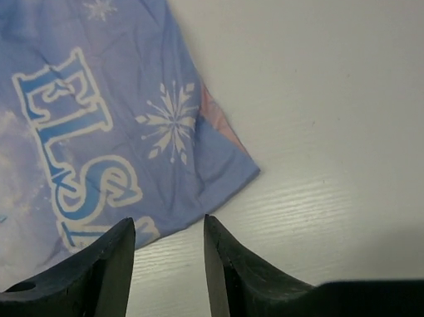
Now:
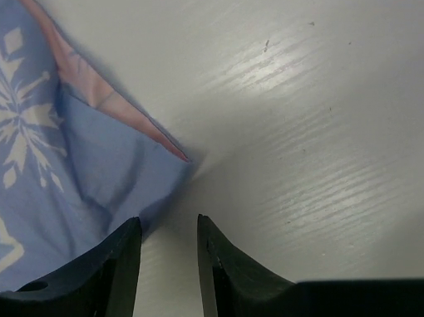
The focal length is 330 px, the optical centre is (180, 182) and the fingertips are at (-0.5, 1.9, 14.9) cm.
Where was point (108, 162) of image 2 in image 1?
[214, 158]
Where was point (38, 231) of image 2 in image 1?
[157, 187]
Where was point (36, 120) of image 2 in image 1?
[188, 124]
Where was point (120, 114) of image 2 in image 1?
[227, 137]
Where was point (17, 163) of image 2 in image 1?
[161, 147]
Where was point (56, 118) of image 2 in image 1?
[194, 128]
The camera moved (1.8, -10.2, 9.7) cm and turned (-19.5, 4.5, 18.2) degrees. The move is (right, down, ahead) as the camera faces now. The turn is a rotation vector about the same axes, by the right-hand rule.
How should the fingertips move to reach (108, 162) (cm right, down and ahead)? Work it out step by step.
Match in image 1: (214, 158)
Lens distortion: small
With the camera's turn undone = (214, 158) rotated by (19.5, -4.5, -18.2) degrees = (161, 33)
Shift in y = 33 - 162 = -129 px
Pixels from centre = 33 - 182 = -149 px
Depth = (focal length * move down - pixels from centre * move ahead) / shift = (330 * (-10.2) - (-149) * 9.7) / (-129) = (-3366 - (-1445.3)) / (-129) = -1920.7 / (-129) = 14.9 cm
Right of the camera = (x - centre x) * depth / focal length = (108 - 180) * 14.9 / 330 = -3.3 cm
Down from the camera = (y - centre y) * depth / focal length = (162 - 182) * 14.9 / 330 = -0.9 cm
Offset = (right, down, depth) - fingertips = (-3.3, -0.9, 14.9) - (-0.5, 1.9, 14.9) = (-2.8, -2.8, 0.0) cm
Is that point where the fingertips would close? no
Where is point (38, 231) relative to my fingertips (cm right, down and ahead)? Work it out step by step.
Match in image 1: (157, 187)
Lens distortion: small
With the camera's turn undone = (157, 187) rotated by (19.5, -4.5, -18.2) degrees = (113, 84)
Shift in y = 84 - 231 = -147 px
Pixels from centre = 84 - 182 = -98 px
Depth = (focal length * move down - pixels from centre * move ahead) / shift = (330 * (-10.2) - (-98) * 9.7) / (-147) = (-3366 - (-950.6)) / (-147) = -2415.4 / (-147) = 16.4 cm
Right of the camera = (x - centre x) * depth / focal length = (38 - 180) * 16.4 / 330 = -7.1 cm
Down from the camera = (y - centre y) * depth / focal length = (231 - 182) * 16.4 / 330 = 2.4 cm
Offset = (right, down, depth) - fingertips = (-7.1, 2.4, 16.4) - (-0.5, 1.9, 14.9) = (-6.6, 0.5, 1.5) cm
Is that point where the fingertips would close? no
